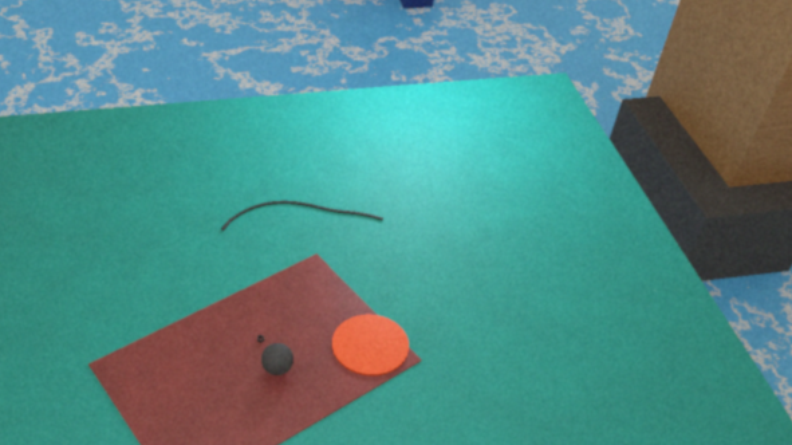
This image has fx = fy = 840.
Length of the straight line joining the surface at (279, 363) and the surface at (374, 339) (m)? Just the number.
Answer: 0.146
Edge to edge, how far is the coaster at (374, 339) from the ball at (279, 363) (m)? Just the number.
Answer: 0.060
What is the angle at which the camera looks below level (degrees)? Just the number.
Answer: 42
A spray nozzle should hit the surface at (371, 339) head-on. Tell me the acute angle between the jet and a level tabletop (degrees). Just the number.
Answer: 90
